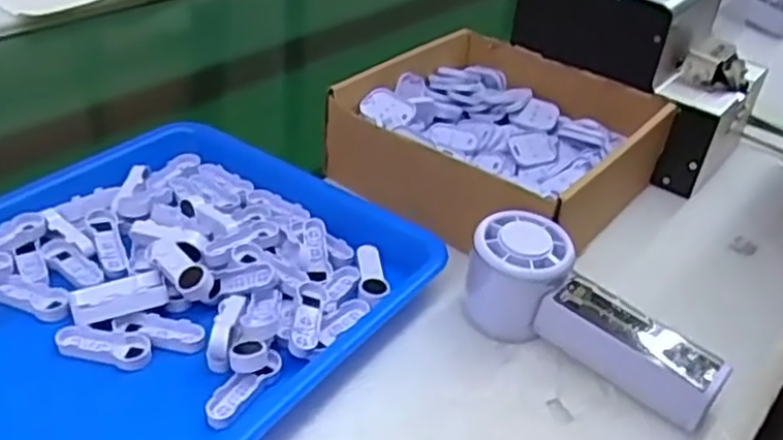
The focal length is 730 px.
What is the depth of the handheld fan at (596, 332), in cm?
41.4
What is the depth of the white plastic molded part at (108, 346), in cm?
39.3
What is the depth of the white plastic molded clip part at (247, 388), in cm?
37.8
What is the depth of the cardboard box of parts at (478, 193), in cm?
55.7
